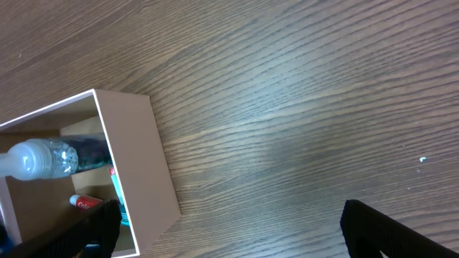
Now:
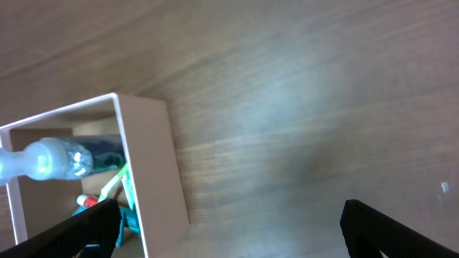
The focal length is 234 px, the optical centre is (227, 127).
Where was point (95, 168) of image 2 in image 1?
[81, 165]
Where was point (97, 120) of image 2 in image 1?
[85, 119]
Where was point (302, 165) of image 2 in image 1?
[286, 149]
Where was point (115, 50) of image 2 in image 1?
[96, 48]
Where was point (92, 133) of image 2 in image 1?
[80, 132]
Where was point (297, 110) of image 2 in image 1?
[278, 95]
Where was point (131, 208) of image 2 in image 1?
[121, 203]
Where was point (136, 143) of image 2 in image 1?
[119, 138]
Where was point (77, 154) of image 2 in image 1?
[64, 153]
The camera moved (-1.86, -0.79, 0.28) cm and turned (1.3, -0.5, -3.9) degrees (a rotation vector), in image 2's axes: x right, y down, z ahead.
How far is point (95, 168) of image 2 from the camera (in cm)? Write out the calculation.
In image 1: (81, 165)
Lens distortion: small
Without the rotation = (81, 165) rotated by (-1.3, 0.5, 3.9) degrees = (81, 160)
Shift in x = 81 − 95 = -14 px
Pixels from centre = 81 − 227 = -146 px
Depth = (focal length × move right − pixels from centre × move ahead) / shift = (234 × (-1.86) − (-146) × 0.28) / (-14) = (-435.24 − (-40.88)) / (-14) = -394.36 / (-14) = 28.2 cm
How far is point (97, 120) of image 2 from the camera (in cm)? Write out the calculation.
In image 1: (85, 119)
Lens distortion: small
Without the rotation = (85, 119) rotated by (-1.3, 0.5, 3.9) degrees = (89, 115)
Shift in x = 89 − 97 = -8 px, too small to triangulate
Depth by eye ≈ 37.4 cm
